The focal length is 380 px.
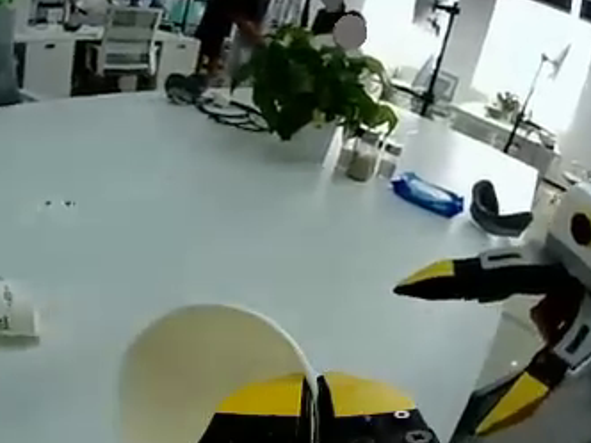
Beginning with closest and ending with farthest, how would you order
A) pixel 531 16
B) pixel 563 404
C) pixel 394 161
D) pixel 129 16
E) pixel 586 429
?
pixel 586 429
pixel 563 404
pixel 394 161
pixel 129 16
pixel 531 16

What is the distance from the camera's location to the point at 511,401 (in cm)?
17.2

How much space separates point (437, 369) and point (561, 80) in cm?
556.8

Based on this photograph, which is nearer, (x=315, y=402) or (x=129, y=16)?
(x=315, y=402)

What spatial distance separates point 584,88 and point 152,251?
5.774 meters

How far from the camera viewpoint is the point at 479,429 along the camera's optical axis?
17.0cm

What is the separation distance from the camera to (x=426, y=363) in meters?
0.411

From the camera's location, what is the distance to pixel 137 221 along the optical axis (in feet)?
1.730

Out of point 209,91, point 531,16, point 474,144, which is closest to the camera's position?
point 209,91

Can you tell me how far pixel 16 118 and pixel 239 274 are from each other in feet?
2.480

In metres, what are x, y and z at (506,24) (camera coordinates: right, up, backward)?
(3.155, 2.921, -4.418)

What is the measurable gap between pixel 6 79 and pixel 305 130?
1.194 m

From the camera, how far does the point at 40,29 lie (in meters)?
2.357

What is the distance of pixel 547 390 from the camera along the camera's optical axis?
0.550ft

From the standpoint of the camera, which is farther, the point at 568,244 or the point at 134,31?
the point at 134,31

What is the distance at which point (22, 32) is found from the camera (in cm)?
201.5

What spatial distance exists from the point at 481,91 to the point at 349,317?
218.01 inches

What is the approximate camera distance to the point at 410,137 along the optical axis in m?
1.390

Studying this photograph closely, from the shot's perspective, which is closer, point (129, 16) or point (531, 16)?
point (129, 16)

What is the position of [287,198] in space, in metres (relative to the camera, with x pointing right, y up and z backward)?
(-0.015, 0.043, -0.703)

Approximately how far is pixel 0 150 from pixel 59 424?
61.3cm

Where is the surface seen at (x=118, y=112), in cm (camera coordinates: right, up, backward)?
(-48.3, 28.6, -91.1)

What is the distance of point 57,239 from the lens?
440 millimetres
